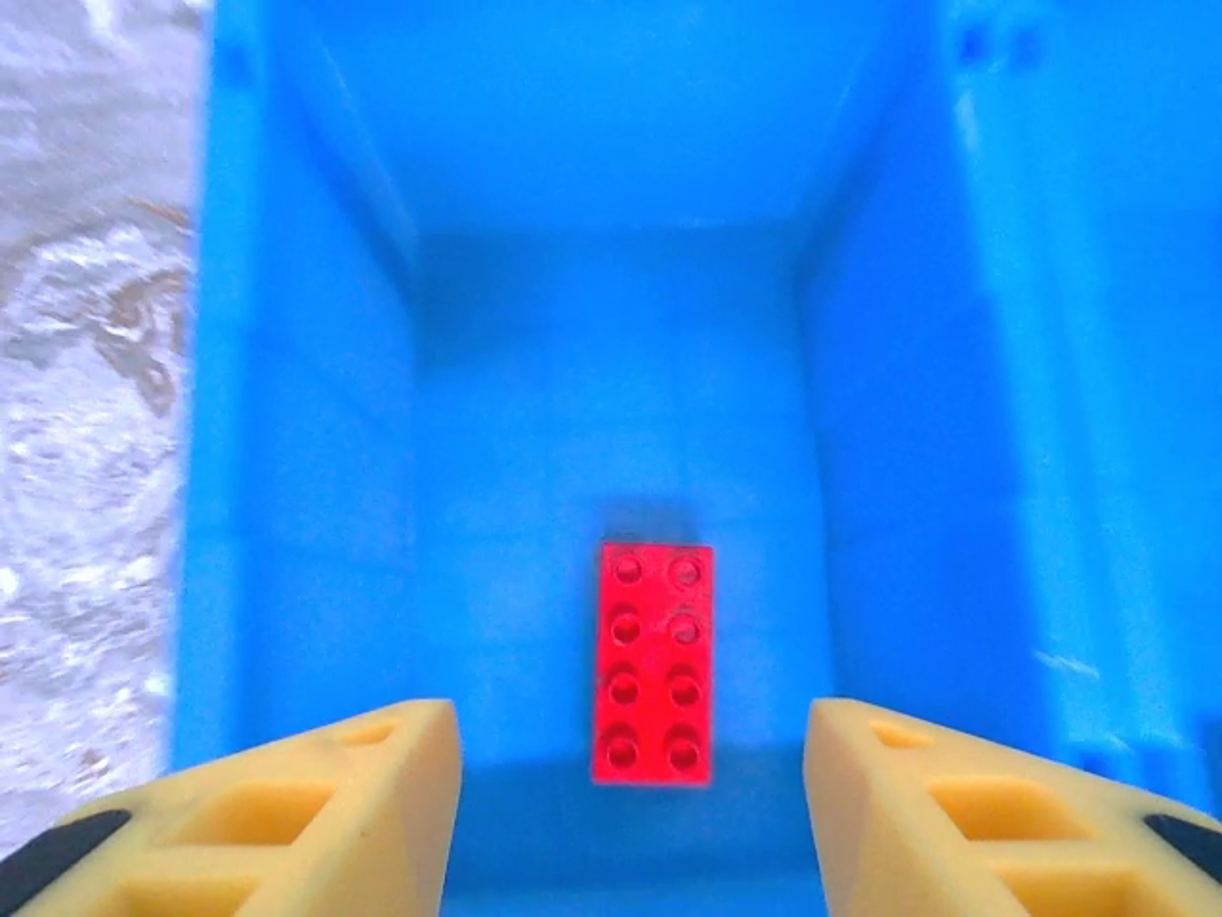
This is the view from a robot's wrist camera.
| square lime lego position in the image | Not in view. |
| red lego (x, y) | (655, 663) |
